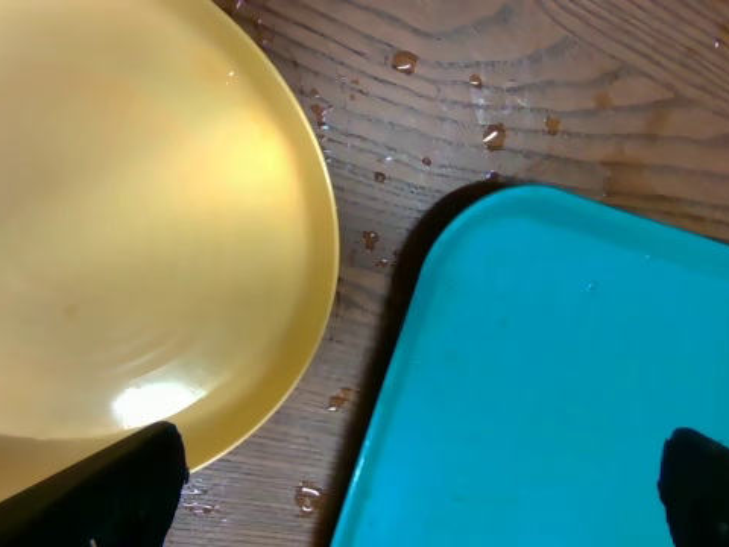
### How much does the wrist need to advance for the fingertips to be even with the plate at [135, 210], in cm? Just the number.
9.5

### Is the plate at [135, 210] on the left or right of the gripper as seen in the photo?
left

